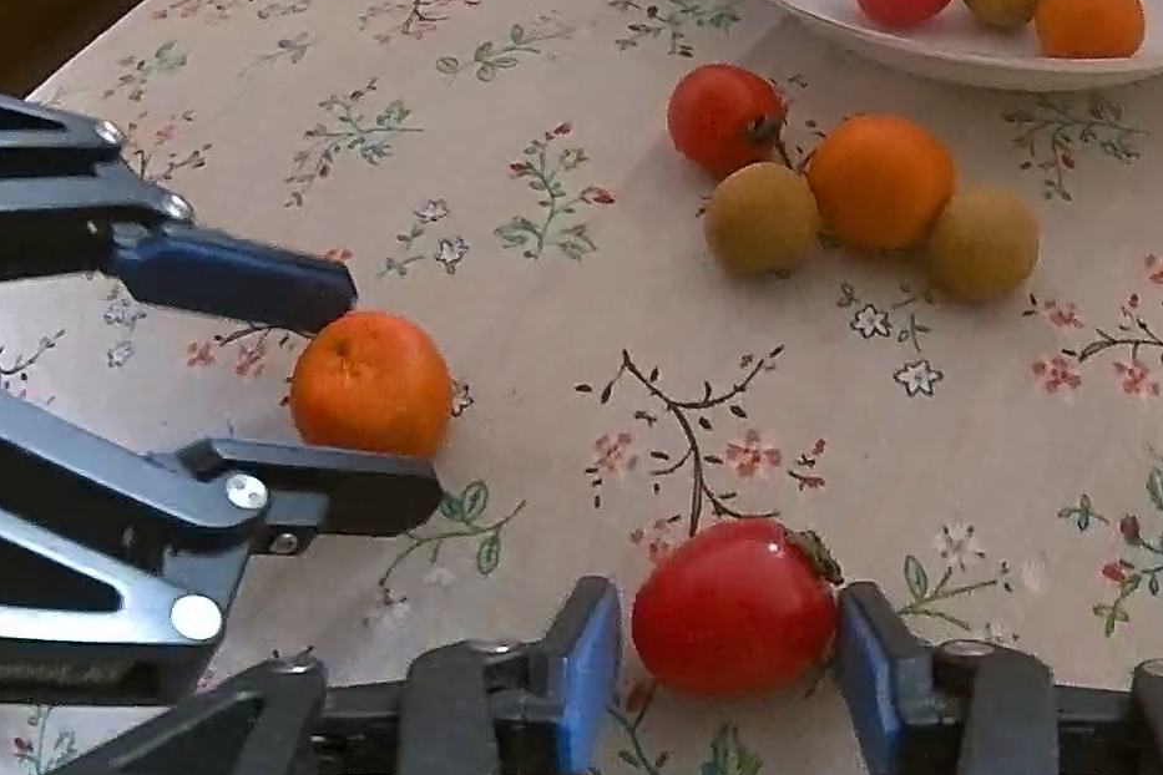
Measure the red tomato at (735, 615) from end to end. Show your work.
True size ≈ 3.2 cm
Edge pixels: (649, 675), (815, 561)
Apparent size = √((815 - 649)² + (675 - 561)²) = 201 px
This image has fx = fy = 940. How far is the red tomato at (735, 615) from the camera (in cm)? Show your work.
Distance from the camera = focal length × true size / apparent size = 940 × 3.2 / 201 = 15.0 cm
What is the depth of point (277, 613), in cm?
18.2
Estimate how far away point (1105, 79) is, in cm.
21.4
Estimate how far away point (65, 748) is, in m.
0.163
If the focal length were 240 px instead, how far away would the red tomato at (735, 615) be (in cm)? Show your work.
Distance from the camera = focal length × true size / apparent size = 240 × 3.2 / 201 = 3.8 cm
